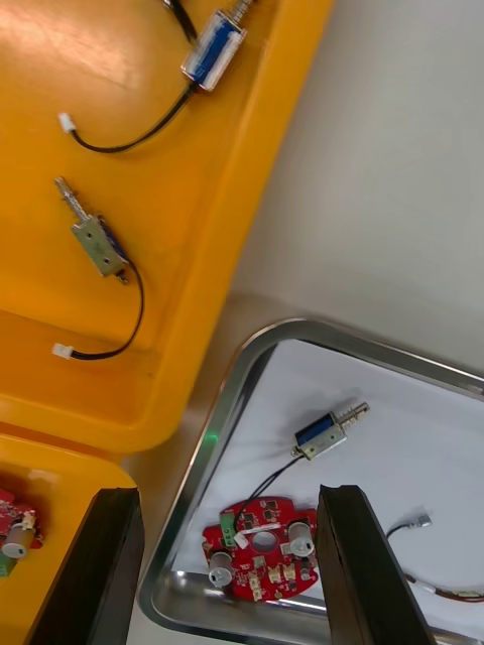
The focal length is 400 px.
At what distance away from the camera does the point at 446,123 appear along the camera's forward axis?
205mm

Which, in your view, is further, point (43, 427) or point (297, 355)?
point (297, 355)

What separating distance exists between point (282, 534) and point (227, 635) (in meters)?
0.088

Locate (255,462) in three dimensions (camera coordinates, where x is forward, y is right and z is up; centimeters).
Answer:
(27.0, 1.6, -10.2)

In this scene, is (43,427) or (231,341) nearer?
(43,427)

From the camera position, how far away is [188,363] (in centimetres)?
17.0

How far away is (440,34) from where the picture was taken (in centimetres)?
19.1

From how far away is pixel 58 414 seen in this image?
17.4 centimetres

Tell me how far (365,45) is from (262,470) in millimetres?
256

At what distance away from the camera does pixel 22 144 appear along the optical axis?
0.639 feet

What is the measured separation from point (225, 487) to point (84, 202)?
20.6cm

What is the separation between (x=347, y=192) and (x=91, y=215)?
0.135 m

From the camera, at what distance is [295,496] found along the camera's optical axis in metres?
0.283

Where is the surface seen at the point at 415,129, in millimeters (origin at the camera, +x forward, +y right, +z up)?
(205, 96, 96)

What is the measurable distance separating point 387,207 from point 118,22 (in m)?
0.162

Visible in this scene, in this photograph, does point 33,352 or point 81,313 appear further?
point 81,313

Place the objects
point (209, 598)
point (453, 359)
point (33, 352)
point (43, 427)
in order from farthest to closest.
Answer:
point (209, 598)
point (453, 359)
point (33, 352)
point (43, 427)

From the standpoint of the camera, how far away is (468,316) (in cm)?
24.4

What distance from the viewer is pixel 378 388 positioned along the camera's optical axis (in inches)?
10.04

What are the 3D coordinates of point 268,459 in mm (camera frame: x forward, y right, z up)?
(270, 25, -100)

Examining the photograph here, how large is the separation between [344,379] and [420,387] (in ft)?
0.174

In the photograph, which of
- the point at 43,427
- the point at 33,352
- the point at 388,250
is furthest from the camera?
the point at 388,250

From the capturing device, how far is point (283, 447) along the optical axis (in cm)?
26.7
